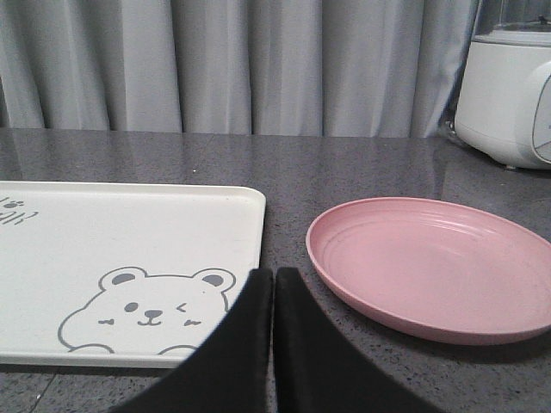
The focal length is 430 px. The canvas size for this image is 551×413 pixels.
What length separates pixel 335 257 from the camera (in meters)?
0.357

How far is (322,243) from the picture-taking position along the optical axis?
0.366m

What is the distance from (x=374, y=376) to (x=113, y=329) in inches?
9.89

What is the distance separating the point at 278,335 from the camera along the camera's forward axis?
94 mm

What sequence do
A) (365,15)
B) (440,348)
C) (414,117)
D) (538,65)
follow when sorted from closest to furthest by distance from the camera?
(440,348), (538,65), (365,15), (414,117)

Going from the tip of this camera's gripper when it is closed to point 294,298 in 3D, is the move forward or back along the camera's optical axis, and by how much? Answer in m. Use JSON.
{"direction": "back", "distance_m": 0.023}

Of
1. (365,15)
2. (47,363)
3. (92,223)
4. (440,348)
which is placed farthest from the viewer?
(365,15)

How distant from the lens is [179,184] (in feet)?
1.750

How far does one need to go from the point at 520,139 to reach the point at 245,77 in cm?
42.8

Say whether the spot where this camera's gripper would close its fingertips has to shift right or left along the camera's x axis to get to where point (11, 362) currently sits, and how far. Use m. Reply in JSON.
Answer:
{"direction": "left", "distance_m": 0.156}

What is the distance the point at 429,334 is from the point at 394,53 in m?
0.559

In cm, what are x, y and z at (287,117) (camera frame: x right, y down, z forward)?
(2.1, -13.6, 76.8)

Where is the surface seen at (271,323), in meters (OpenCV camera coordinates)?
(-0.001, 0.029, 0.095)

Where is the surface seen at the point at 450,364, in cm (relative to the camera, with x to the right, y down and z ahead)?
(10.6, 10.5, 26.1)

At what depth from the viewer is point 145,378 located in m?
0.247

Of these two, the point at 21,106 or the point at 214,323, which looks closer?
the point at 214,323

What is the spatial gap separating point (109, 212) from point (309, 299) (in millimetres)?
391

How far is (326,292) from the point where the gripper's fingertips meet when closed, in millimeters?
212

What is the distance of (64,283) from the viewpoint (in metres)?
0.328

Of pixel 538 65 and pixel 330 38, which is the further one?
pixel 330 38

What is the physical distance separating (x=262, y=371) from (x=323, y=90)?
2.347 ft

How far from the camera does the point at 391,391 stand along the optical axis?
6.4 cm

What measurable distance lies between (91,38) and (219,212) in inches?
18.24

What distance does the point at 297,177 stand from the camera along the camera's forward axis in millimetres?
565

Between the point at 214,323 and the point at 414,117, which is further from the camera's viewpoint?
the point at 414,117

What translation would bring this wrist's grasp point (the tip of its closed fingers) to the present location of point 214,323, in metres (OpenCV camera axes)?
(-0.041, 0.058, 0.166)

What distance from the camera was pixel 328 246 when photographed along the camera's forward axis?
1.206 feet
